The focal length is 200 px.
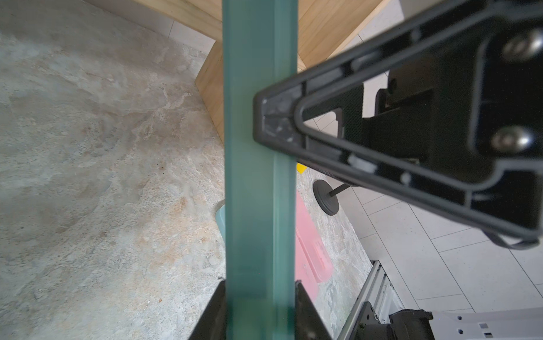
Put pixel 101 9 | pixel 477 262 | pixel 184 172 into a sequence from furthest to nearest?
pixel 477 262
pixel 101 9
pixel 184 172

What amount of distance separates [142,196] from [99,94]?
15.8cm

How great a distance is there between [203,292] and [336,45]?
35.2 centimetres

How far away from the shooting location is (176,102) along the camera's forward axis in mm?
374

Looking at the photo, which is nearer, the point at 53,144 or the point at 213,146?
the point at 53,144

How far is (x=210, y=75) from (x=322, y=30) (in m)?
0.24

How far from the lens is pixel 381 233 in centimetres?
68.9

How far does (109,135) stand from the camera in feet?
0.86

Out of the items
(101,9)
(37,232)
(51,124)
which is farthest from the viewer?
(101,9)

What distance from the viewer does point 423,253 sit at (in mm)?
626

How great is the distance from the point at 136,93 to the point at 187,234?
0.24 meters

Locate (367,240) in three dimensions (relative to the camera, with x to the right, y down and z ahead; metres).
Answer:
(0.343, 0.239, 0.717)

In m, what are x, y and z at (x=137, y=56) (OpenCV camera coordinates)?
(-0.251, -0.198, 0.364)

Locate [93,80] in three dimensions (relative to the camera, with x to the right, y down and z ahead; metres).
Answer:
(-0.262, -0.123, 0.282)

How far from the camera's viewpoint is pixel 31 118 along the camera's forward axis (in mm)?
212

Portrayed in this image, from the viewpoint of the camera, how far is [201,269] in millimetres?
263

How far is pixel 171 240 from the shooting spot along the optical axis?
0.833 ft

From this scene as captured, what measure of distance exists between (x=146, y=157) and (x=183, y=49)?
31.8 cm

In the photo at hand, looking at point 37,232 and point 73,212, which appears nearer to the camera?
point 37,232

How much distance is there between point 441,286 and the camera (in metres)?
0.60

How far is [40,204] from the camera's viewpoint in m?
0.18

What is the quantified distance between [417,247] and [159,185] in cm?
74.5

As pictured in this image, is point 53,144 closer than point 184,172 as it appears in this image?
Yes
